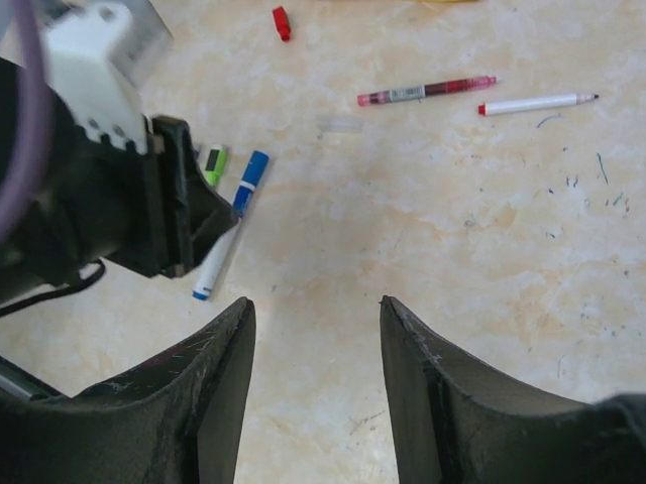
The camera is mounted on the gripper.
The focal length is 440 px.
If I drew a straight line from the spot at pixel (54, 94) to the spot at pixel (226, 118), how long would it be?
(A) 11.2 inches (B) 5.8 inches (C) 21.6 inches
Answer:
A
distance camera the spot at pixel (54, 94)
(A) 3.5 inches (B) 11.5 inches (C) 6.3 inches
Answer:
C
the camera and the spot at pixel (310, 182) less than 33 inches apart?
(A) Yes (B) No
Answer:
A
